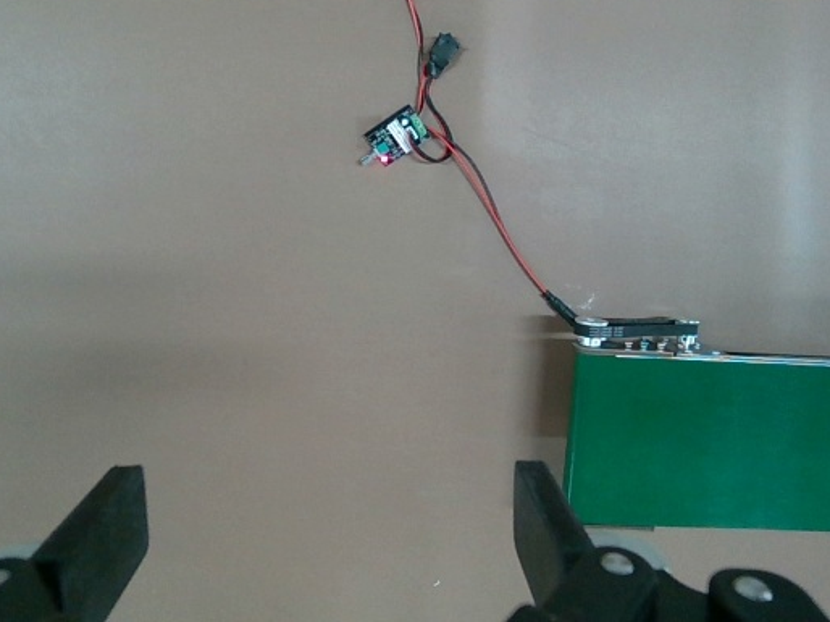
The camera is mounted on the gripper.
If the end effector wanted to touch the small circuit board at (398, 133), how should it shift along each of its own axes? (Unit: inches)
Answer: right 1.2, up 4.9, forward 16.0
